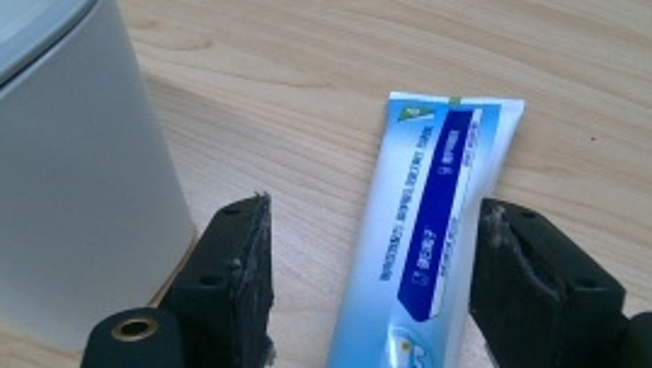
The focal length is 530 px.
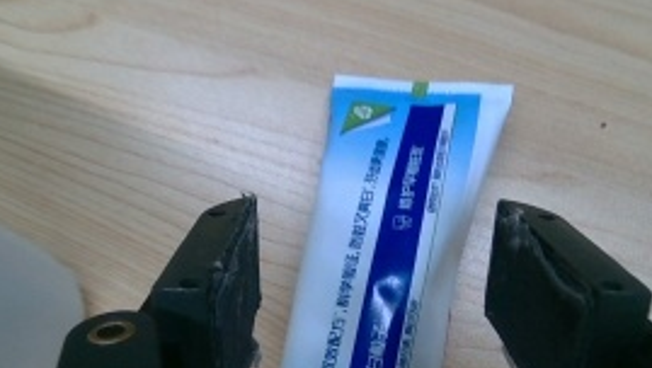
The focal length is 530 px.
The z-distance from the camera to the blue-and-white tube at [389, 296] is 12.9 cm.
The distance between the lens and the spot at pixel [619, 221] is 16.6 cm.
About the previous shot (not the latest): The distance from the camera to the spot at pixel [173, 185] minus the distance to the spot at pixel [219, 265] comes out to 9.0 cm.
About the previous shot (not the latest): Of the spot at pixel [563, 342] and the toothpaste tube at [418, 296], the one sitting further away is the toothpaste tube at [418, 296].
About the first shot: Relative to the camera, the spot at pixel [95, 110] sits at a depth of 12.1 cm.
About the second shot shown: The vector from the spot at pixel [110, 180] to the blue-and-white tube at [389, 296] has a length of 10.3 cm.
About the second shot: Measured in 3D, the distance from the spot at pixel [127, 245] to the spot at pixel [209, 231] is 8.7 cm.
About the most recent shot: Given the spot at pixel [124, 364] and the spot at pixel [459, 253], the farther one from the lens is the spot at pixel [459, 253].
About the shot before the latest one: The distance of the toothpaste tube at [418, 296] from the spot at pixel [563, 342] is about 8.6 cm.
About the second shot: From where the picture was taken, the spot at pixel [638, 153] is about 17.4 cm away.
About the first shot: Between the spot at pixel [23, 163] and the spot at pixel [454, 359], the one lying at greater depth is the spot at pixel [454, 359].
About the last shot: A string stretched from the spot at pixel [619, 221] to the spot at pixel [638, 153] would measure 2.6 cm.
